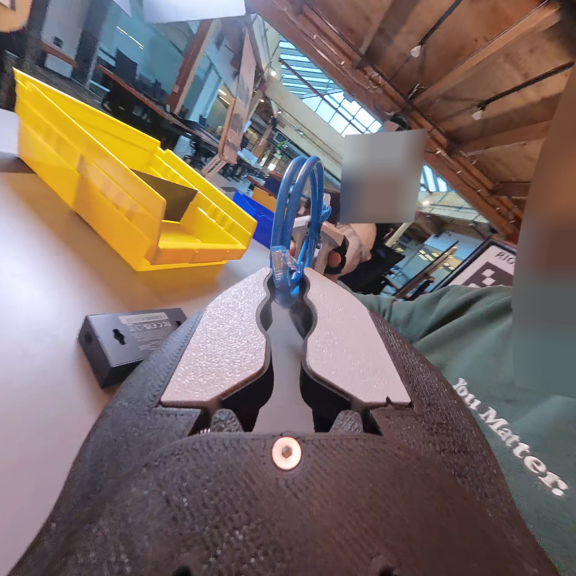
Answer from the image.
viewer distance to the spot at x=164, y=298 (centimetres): 29.2
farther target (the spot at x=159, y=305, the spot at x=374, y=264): spot at x=374, y=264
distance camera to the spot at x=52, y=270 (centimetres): 22.7
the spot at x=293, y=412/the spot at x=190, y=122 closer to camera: spot at x=293, y=412
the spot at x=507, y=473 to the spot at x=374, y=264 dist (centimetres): 114.0
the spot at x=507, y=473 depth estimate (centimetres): 20.7
